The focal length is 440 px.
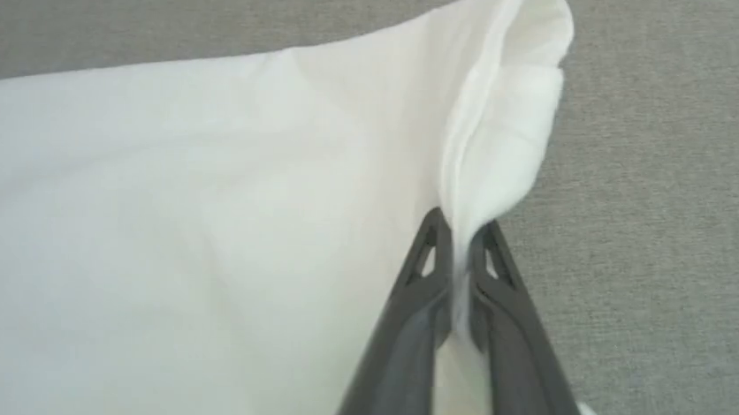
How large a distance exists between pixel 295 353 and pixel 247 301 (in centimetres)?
2.7

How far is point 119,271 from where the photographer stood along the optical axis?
7.34 inches

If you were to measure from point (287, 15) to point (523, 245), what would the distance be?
0.146 metres

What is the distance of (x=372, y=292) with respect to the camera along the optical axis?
6.52 inches

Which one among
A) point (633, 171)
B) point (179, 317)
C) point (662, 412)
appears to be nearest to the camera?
point (662, 412)

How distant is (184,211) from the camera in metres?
0.186

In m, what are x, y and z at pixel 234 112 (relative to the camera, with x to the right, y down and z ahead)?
(-0.057, -0.041, 0.195)

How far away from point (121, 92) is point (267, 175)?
78mm

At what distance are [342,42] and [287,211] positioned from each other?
0.077 meters

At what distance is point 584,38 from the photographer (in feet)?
0.575

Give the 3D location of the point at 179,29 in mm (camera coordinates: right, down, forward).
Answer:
(-86, -82, 209)

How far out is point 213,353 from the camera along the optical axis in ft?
0.579

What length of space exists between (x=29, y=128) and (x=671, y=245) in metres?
0.267

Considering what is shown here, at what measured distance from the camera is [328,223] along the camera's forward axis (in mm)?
176

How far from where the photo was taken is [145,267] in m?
0.186

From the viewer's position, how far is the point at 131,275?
0.186 metres

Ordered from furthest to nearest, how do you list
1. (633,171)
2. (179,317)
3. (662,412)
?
(179,317) > (633,171) > (662,412)

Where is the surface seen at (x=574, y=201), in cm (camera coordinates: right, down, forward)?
(7.7, -0.2, 15.5)

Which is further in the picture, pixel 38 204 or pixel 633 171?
pixel 38 204

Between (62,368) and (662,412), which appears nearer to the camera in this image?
(662,412)

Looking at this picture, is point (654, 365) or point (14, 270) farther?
point (14, 270)

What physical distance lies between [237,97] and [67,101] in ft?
0.244

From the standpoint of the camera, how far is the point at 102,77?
0.206m
